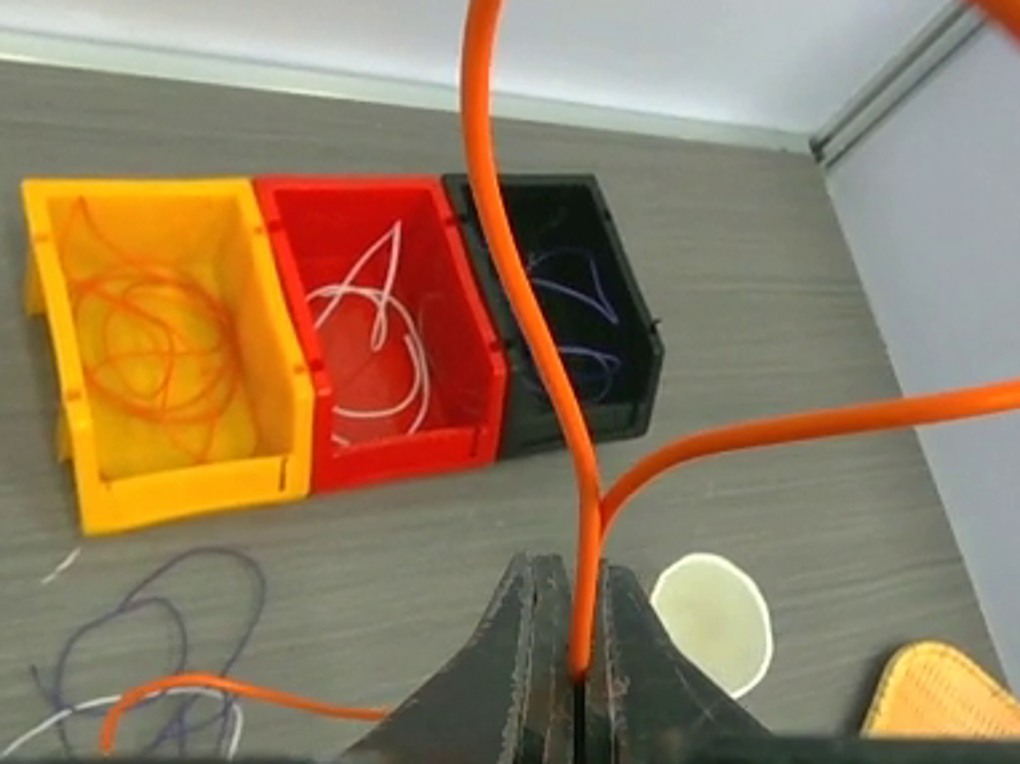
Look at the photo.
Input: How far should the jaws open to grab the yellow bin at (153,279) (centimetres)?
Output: 11.8
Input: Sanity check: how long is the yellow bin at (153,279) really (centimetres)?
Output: 18.2
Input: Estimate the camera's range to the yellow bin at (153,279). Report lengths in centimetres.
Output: 62.2
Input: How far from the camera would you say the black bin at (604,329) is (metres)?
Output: 0.728
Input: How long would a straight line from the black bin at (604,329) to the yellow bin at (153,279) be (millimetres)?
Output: 290
